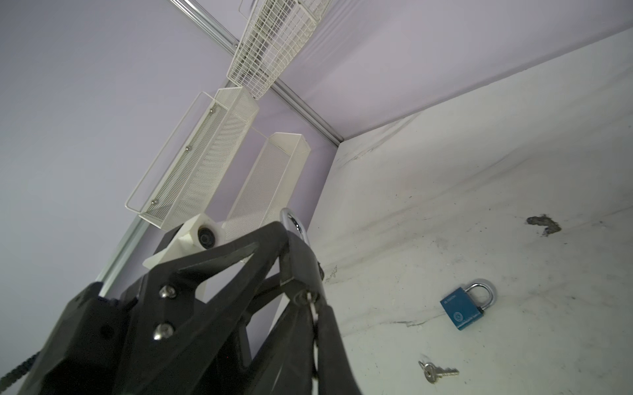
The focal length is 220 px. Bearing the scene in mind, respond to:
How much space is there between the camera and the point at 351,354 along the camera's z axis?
1.278 feet

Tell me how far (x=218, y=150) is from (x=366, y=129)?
46.6 centimetres

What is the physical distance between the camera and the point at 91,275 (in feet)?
1.497

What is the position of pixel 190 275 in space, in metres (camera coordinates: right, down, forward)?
(-0.066, 0.043, 0.119)

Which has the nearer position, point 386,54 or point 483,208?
point 483,208

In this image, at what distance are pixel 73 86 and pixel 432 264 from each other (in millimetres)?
770

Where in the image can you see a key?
(313, 315)

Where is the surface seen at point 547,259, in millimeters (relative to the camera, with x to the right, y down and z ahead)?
(272, 75, 257)

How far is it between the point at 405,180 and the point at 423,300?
228mm

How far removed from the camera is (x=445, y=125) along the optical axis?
465 millimetres

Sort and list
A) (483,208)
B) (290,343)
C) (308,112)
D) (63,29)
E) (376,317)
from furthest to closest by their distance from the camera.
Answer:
(308,112) → (63,29) → (376,317) → (483,208) → (290,343)

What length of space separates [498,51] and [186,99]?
689 mm

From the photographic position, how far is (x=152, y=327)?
0.301 ft

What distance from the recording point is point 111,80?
497 millimetres

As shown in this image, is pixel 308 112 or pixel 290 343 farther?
pixel 308 112

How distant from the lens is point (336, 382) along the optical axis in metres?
0.058

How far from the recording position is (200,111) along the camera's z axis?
0.581 meters

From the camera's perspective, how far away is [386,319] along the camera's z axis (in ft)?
1.218
